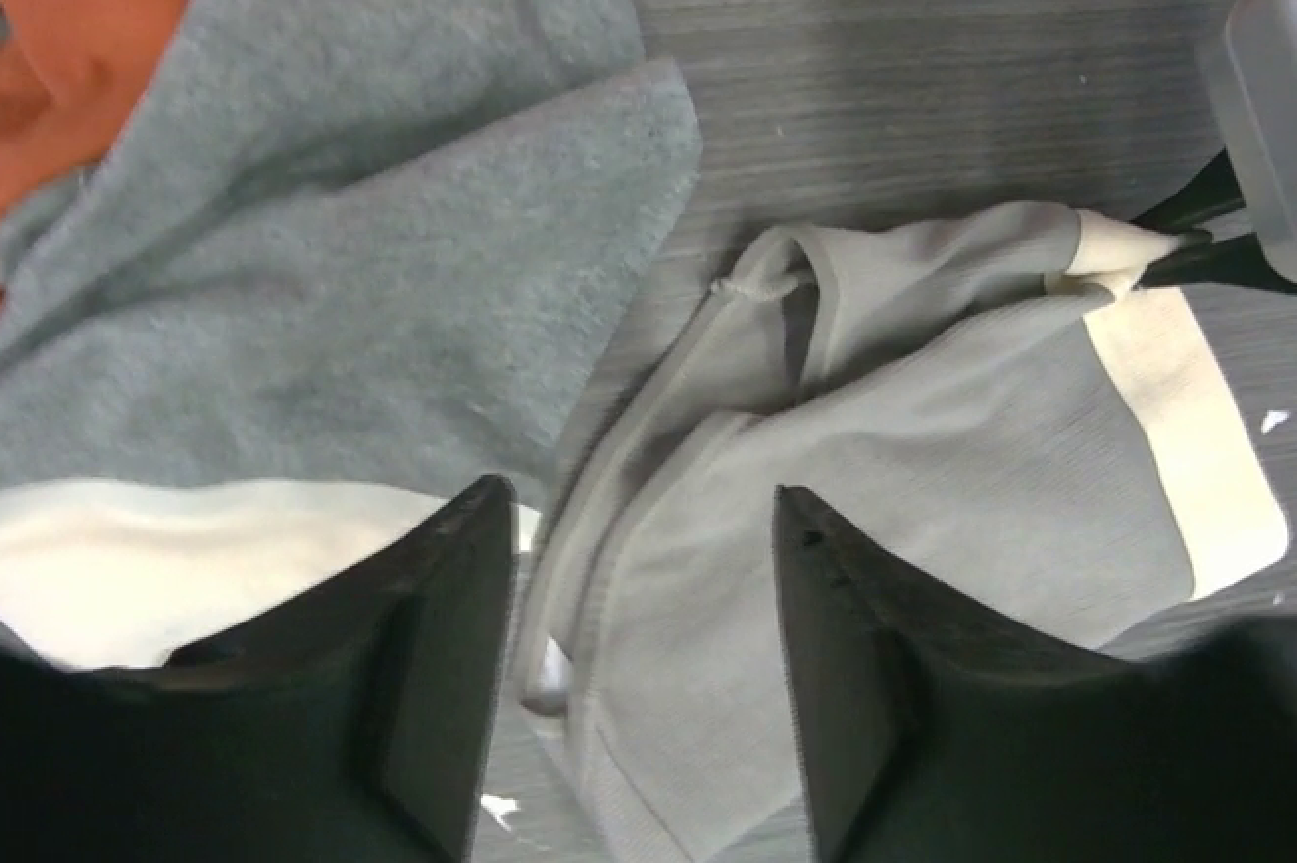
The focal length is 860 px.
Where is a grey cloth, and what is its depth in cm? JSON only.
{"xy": [319, 287], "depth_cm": 19.3}
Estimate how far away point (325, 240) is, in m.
0.191
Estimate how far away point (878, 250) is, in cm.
24.6
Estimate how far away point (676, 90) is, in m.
0.194
